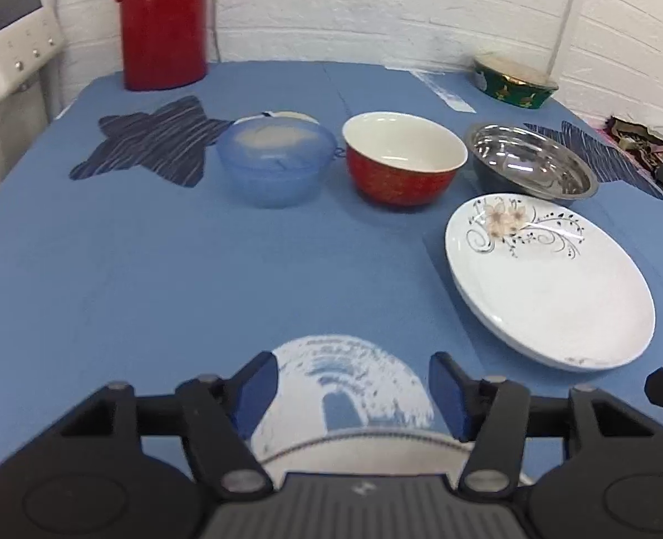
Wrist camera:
Now find how far the point at (24, 285) is from the point at (195, 244). (Unit: mm) Digits only. 146
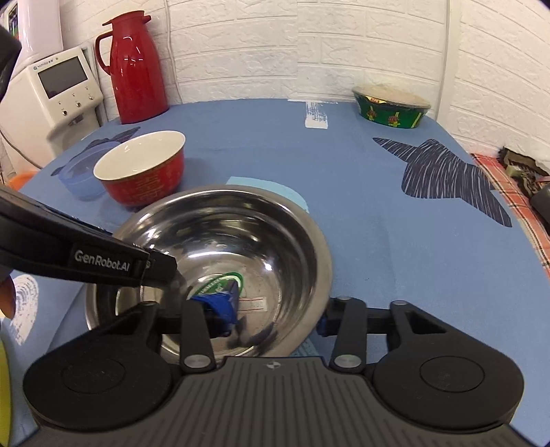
Now find how far the point at (130, 146) is from the point at (199, 163). (Unit: mm) Digits only. 95
